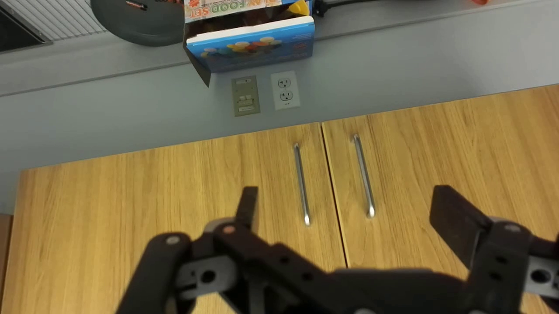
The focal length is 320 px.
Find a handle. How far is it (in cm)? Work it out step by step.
Pixel: (356, 136)
Edges: (357, 135), (371, 217)
Size in the image = √((371 - 357)² + (217 - 135)²) = 83 px
Physical size ≈ 11.0 cm
Distance = focal length × physical size / size in the image = 320 × 11.0 / 83 = 42.4 cm
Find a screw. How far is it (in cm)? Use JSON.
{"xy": [173, 239], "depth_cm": 10.7}
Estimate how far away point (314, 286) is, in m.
0.081
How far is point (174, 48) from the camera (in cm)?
93.0
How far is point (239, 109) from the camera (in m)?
0.859
